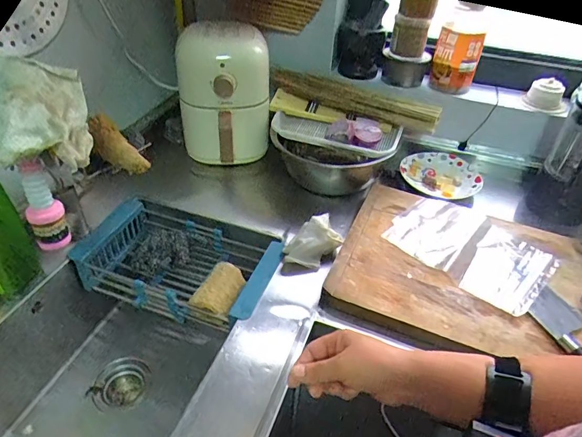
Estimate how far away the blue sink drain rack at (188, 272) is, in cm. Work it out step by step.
Opposite edges: (83, 238), (265, 290)
Actual span ≈ 38.2 cm
Span in pixels = √((265 - 83)² + (290 - 238)²) = 189 px
Focal length ≈ 420 px
Depth = focal length · actual span / span in pixels = 420 · 38.2 / 189 = 84.9 cm
